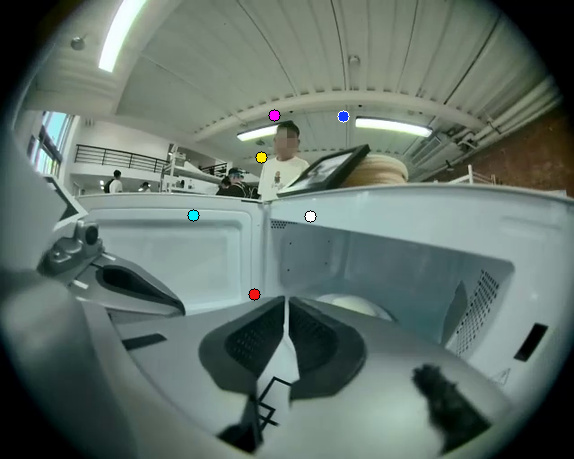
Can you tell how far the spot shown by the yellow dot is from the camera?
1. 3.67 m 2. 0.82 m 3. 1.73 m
1.
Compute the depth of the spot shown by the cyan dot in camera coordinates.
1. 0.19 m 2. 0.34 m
1.
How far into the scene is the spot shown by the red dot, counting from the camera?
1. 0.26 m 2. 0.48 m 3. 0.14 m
1.
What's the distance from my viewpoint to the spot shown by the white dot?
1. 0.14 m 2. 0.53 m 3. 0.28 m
1.
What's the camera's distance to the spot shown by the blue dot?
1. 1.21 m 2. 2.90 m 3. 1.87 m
3.
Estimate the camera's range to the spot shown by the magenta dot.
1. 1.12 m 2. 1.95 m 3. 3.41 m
2.
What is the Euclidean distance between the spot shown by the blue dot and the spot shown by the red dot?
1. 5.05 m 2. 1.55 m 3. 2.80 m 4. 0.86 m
3.
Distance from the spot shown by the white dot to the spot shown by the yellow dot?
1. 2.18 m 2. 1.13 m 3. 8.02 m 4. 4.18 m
4.
